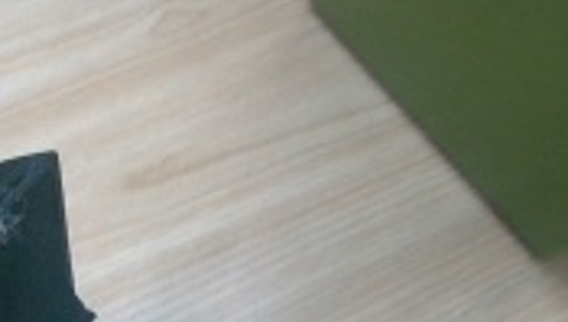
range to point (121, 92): 22.3 centimeters
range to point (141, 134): 21.2 centimeters
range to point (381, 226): 18.9 centimeters
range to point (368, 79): 22.2 centimeters
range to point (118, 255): 18.7 centimeters
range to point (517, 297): 17.4 centimeters
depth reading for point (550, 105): 14.8 centimeters
